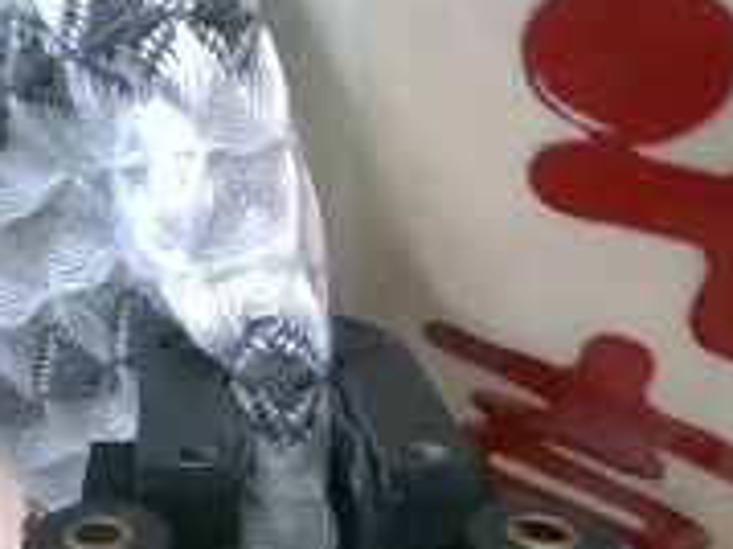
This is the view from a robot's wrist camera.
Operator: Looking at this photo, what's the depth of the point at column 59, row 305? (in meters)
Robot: 0.094
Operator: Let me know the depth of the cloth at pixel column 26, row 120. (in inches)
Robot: 3.3
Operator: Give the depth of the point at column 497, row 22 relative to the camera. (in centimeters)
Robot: 8.3
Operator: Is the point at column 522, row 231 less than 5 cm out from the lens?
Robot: No
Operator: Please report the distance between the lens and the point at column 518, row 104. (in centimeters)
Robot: 8.7
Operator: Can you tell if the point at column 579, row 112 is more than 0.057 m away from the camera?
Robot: Yes
